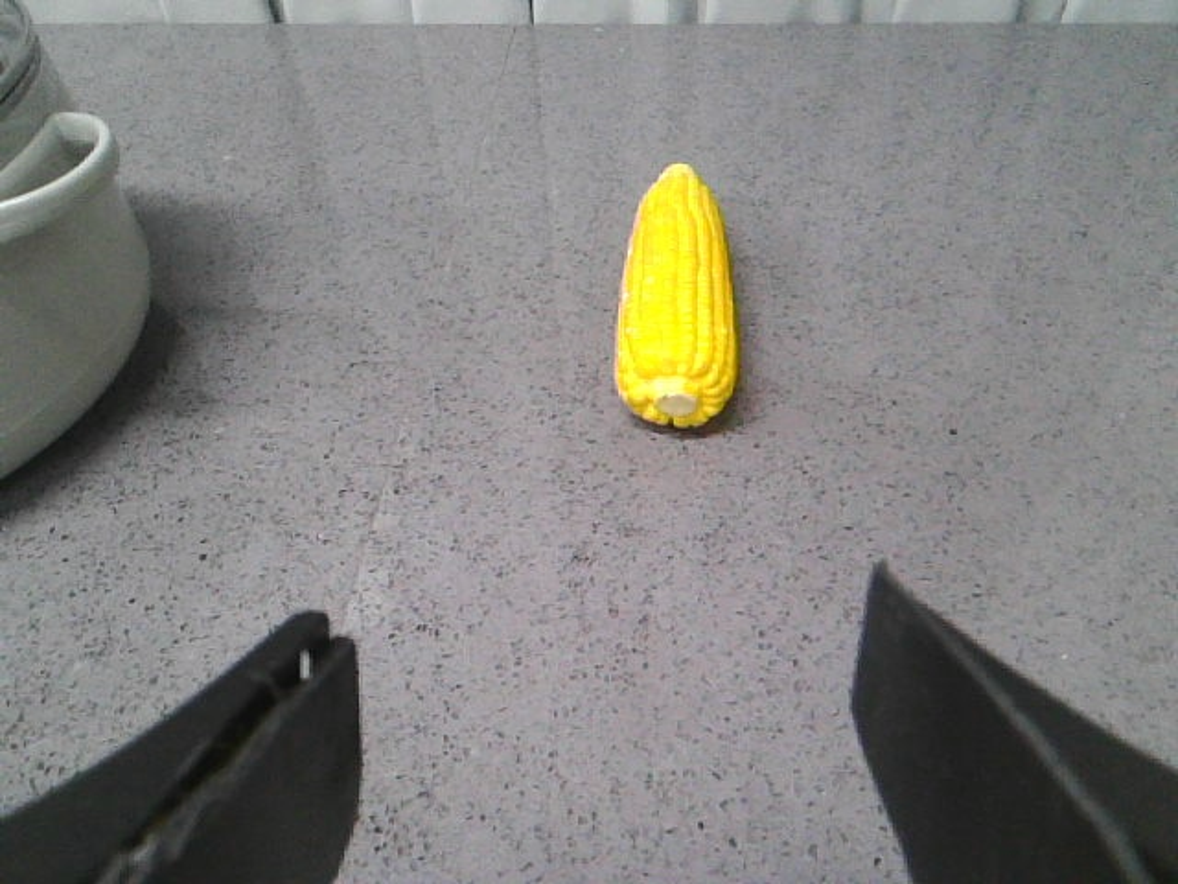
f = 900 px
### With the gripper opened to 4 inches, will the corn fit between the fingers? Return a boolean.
True

